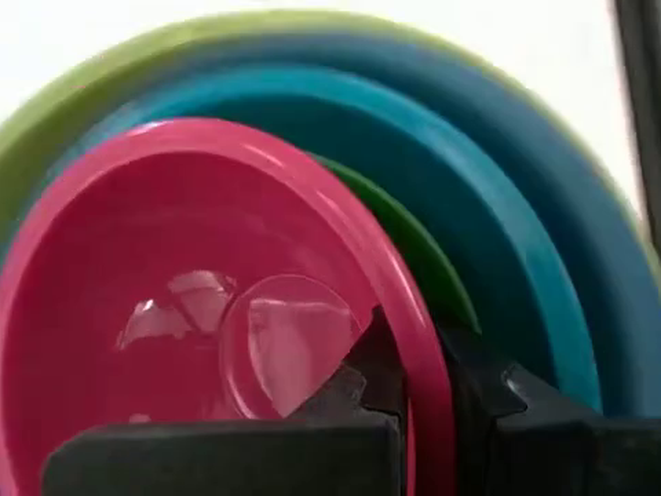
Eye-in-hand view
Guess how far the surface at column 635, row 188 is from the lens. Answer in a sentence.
The surface at column 635, row 188 sits about 17.6 cm away.
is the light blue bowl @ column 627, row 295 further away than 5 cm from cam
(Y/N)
Y
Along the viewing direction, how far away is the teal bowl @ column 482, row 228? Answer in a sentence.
It's about 10.5 cm away.
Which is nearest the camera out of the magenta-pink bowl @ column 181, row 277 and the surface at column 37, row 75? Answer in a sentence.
Pretty sure it's the magenta-pink bowl @ column 181, row 277.
